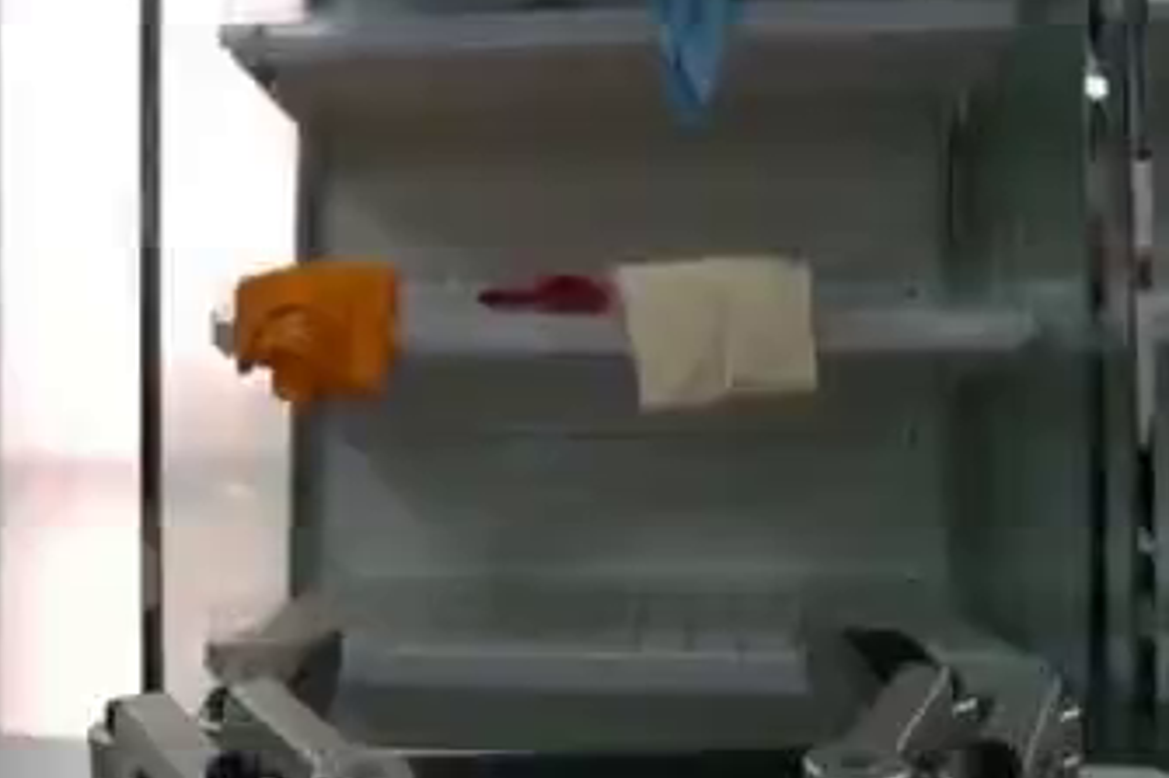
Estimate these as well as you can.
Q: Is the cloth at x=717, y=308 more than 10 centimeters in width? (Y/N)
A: Y
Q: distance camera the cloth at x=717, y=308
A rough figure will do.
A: Estimated at 48 inches.
